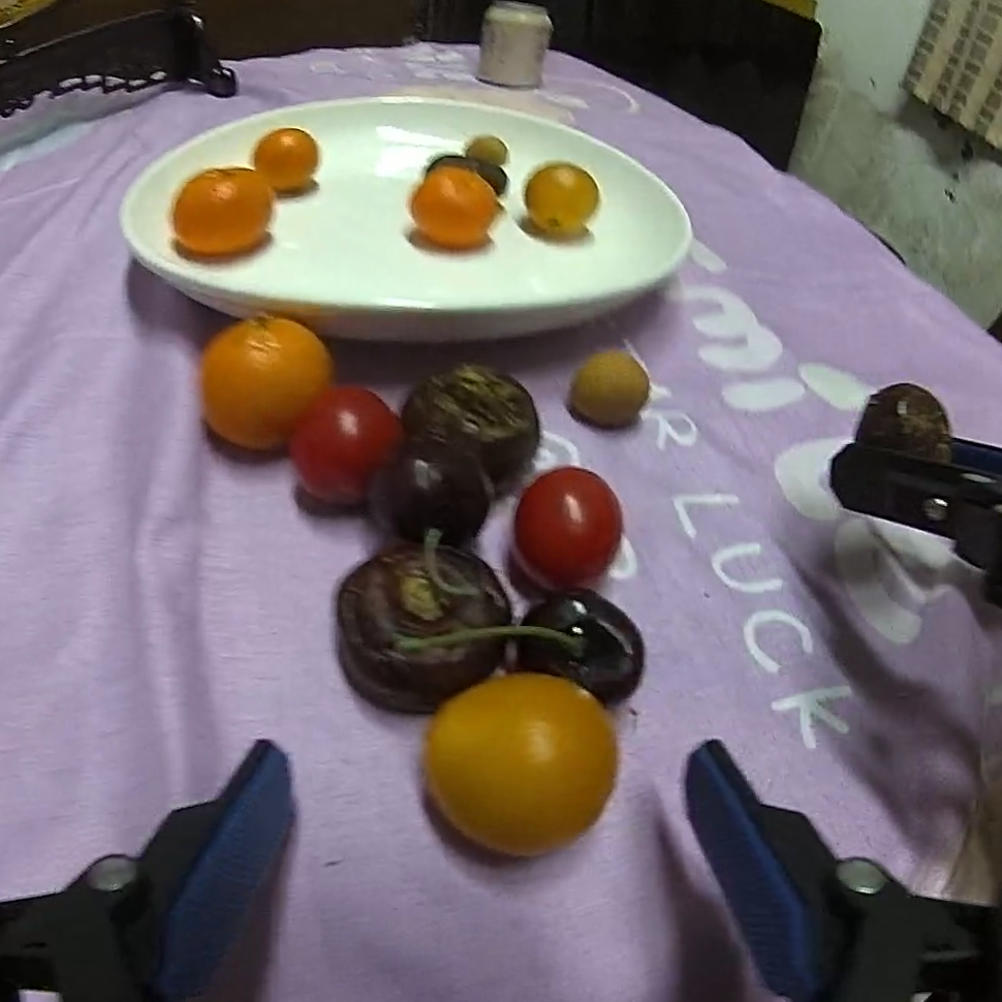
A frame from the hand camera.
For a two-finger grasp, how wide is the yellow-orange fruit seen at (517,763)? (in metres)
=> 0.037 m.
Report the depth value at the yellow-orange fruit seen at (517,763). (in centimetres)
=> 10.9 cm.
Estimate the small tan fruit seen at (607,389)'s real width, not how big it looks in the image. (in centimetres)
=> 2.6 cm.
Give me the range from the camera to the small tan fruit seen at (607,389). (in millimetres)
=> 194 mm.
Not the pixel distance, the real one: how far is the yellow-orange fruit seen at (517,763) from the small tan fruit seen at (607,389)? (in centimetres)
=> 13.0 cm.
